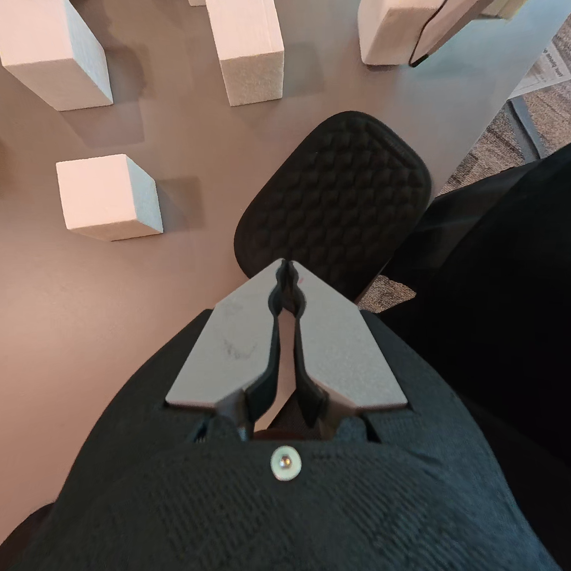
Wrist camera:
> If I'm looking through this camera, how far away is point column 348, row 78? Measure in cm.
The image puts point column 348, row 78 at a depth of 24 centimetres.
> Give me the depth of point column 157, row 84. Measure in cm.
The distance from the camera to point column 157, row 84 is 23 centimetres.
> Find out if point column 478, row 270 is farther than 34 centimetres from the camera
True or false?
false
> At what distance from the camera does point column 303, row 43 appear? Measure in cm.
Seen from the camera, point column 303, row 43 lies at a depth of 24 centimetres.
> the depth at point column 350, row 175? Measure in cm.
From where the picture was taken, point column 350, row 175 is about 22 centimetres away.
